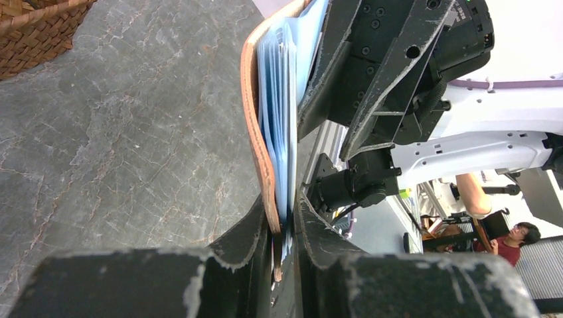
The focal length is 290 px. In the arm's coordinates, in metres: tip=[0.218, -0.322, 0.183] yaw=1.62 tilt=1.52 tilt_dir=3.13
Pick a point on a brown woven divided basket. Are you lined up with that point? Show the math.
Brown woven divided basket: pixel (40, 22)
Spot straight below the gripper: (131, 260)
Offset right in the image ≈ -0.130 m
Offset up in the image ≈ 0.113 m
Image right, in the arm's axes = (cos(yaw), sin(yaw)) = (cos(1.62), sin(1.62)) = (-0.049, 0.999)
Image up, in the arm's axes = (-sin(yaw), cos(yaw)) = (-0.999, -0.049)
Move = offset right × image right + offset up × image up = -0.130 × (-0.049, 0.999) + 0.113 × (-0.999, -0.049) = (-0.107, -0.135) m
Target = tip + move = (0.218, -0.322) + (-0.107, -0.135) = (0.111, -0.457) m
Distance to move = √((-0.107)² + (-0.135)²) = 0.172 m
Lined up (within 0.02 m)? 0.172 ≥ 0.02, so no
